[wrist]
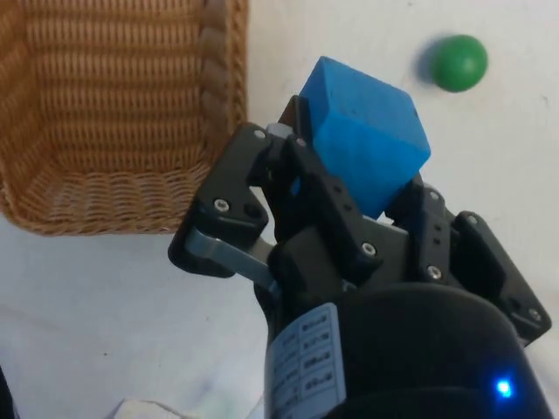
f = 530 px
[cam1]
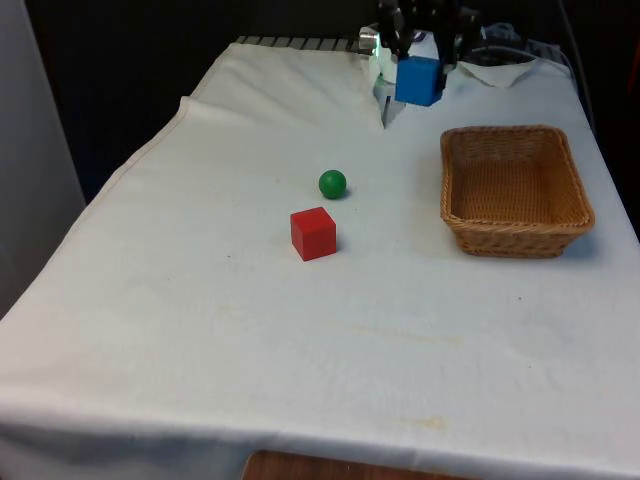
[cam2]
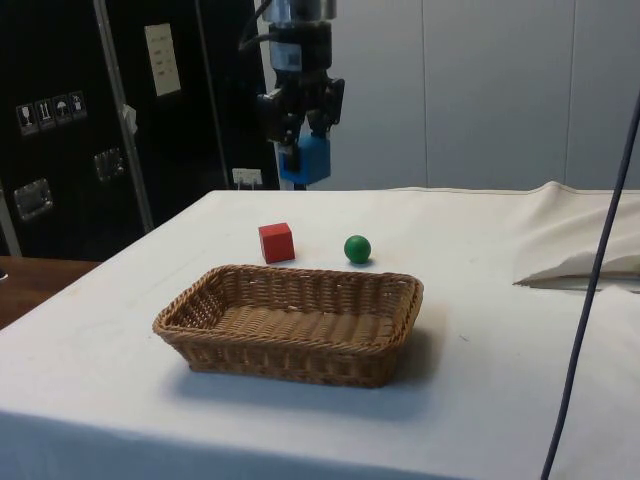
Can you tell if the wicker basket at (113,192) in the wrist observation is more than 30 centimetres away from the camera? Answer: Yes
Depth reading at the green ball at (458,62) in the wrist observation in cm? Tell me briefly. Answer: About 40.0 centimetres from the camera.
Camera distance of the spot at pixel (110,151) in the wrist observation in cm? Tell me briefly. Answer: Estimated at 44.8 centimetres.
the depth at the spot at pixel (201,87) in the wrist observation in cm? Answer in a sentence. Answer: That's 42.0 centimetres.
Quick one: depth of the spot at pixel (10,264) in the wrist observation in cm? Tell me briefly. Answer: Roughly 53.4 centimetres from the viewpoint.
